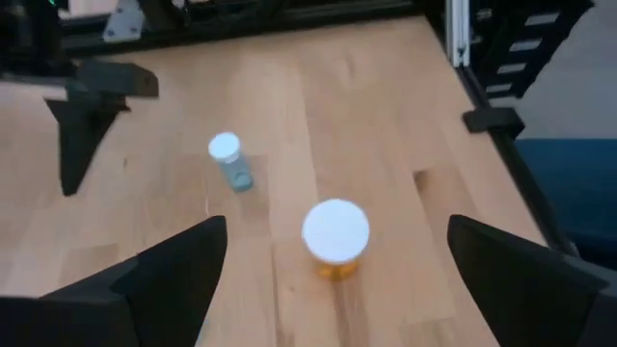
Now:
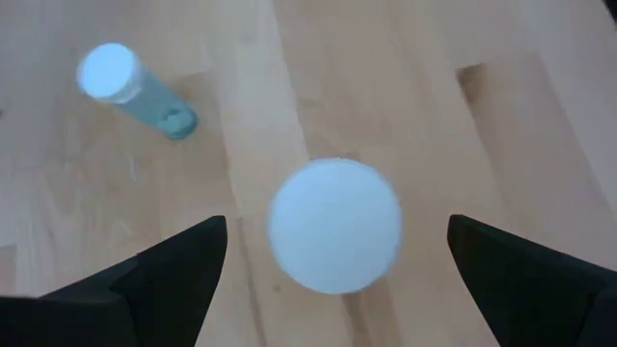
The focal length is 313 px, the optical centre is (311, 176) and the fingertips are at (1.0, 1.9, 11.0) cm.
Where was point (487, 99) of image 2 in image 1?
[430, 190]
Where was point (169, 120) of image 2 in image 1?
[238, 179]
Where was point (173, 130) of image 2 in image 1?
[238, 185]
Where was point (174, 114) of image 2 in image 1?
[242, 176]
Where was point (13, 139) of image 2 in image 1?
[131, 179]
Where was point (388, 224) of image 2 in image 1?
[362, 235]
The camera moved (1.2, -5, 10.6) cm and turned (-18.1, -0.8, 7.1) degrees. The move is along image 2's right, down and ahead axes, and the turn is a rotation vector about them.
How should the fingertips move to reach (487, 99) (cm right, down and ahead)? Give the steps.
Same point in image 1: (430, 190)
Lens distortion: small
With the camera's turn undone = (430, 190) rotated by (18.1, 0.8, -7.1) degrees = (435, 73)
Shift in x = 435 - 487 = -52 px
Pixels from centre = 435 - 311 = 124 px
Depth = (focal length * move right - pixels from centre * move ahead) / shift = (313 * 1.2 - 124 * 10.6) / (-52) = (375.6 - 1314.4) / (-52) = -938.8 / (-52) = 18.1 cm
Right of the camera = (x - centre x) * depth / focal length = (487 - 311) * 18.1 / 313 = 10.2 cm
Down from the camera = (y - centre y) * depth / focal length = (99 - 176) * 18.1 / 313 = -4.5 cm
From the fingertips = (right, down, depth) - fingertips = (10.2, -4.5, 18.1) - (1.0, 1.9, 11.0) = (9.2, -6.4, 7.1) cm
Between the fingers? no
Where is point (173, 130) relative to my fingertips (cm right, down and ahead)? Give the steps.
Same point in image 1: (238, 185)
Lens distortion: small
With the camera's turn undone = (238, 185) rotated by (18.1, 0.8, -7.1) degrees = (235, 93)
Shift in x = 235 - 173 = 62 px
Pixels from centre = 235 - 311 = -76 px
Depth = (focal length * move right - pixels from centre * move ahead) / shift = (313 * 1.2 - (-76) * 10.6) / 62 = (375.6 - (-805.6)) / 62 = 1181.2 / 62 = 19.1 cm
Right of the camera = (x - centre x) * depth / focal length = (173 - 311) * 19.1 / 313 = -8.4 cm
Down from the camera = (y - centre y) * depth / focal length = (130 - 176) * 19.1 / 313 = -2.8 cm
From the fingertips = (right, down, depth) - fingertips = (-8.4, -2.8, 19.1) - (1.0, 1.9, 11.0) = (-9.4, -4.7, 8.1) cm
Between the fingers? no
